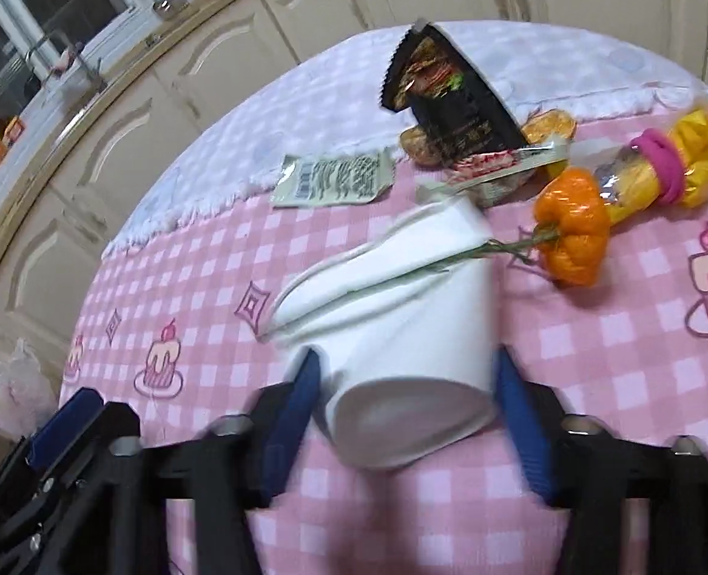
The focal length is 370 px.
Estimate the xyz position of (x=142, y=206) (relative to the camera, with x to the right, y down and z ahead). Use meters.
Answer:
(-0.225, -0.079, 0.344)

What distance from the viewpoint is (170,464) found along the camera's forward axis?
0.072 m

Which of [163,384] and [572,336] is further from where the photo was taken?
[163,384]

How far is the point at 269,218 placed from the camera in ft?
0.751

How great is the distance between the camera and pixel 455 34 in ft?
0.849

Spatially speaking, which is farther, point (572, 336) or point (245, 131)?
point (245, 131)

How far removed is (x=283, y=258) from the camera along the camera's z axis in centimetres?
20.5

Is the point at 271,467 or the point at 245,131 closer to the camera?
the point at 271,467

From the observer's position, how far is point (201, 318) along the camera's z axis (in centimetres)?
21.2

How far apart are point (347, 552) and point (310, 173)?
0.667 ft

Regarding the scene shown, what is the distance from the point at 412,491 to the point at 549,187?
116 millimetres

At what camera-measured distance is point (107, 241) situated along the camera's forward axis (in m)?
0.915

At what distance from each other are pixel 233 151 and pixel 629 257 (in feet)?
0.992

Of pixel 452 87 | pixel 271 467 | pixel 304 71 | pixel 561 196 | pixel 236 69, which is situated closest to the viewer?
pixel 271 467

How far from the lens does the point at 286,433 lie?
0.086 m

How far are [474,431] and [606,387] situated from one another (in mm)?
49

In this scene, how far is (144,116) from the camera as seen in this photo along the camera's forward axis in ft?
2.818

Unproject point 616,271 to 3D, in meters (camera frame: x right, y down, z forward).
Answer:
(0.101, -0.005, 0.120)

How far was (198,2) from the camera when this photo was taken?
119.3 centimetres

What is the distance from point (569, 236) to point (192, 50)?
3.808 feet

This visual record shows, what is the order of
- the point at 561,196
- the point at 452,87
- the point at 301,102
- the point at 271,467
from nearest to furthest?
the point at 271,467
the point at 561,196
the point at 452,87
the point at 301,102

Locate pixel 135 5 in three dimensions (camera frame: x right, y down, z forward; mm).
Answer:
(-983, -1123, 1029)

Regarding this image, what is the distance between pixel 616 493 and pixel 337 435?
7.6cm
